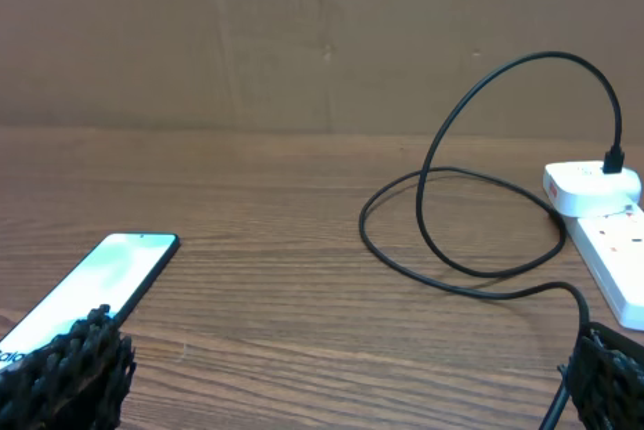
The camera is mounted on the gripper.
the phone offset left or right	8.2 inches left
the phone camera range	14.6 inches
